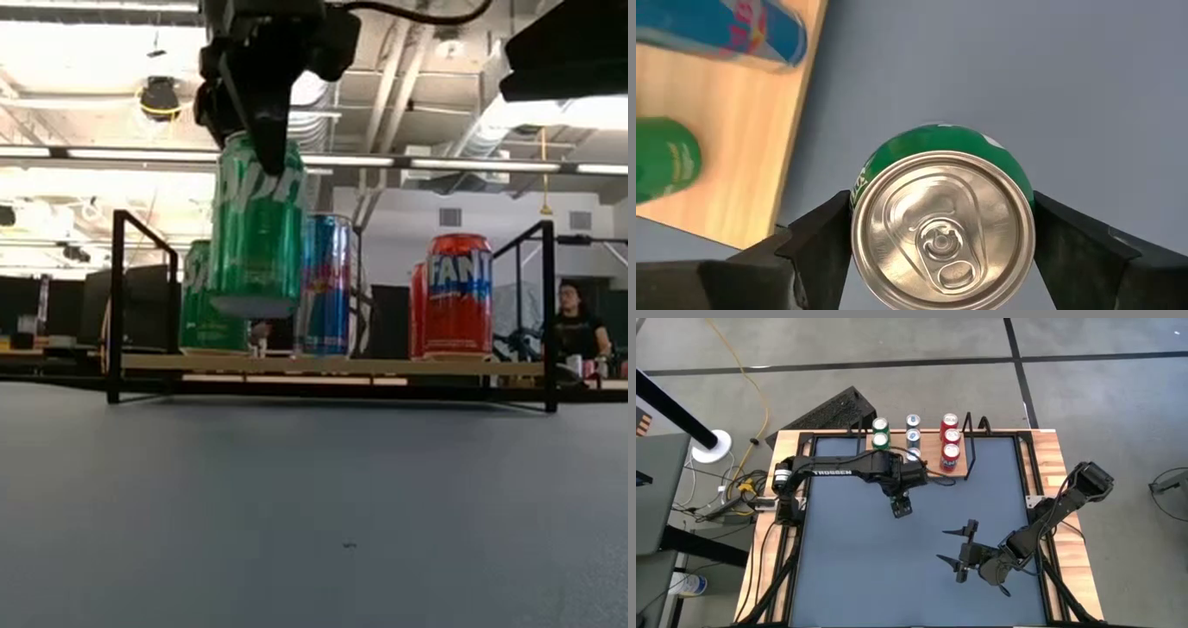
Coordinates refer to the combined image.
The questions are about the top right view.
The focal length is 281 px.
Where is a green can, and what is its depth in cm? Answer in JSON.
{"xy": [661, 159], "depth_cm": 19.1}
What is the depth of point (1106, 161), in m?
0.253
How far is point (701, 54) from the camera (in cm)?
13.8
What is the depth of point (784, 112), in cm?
21.7
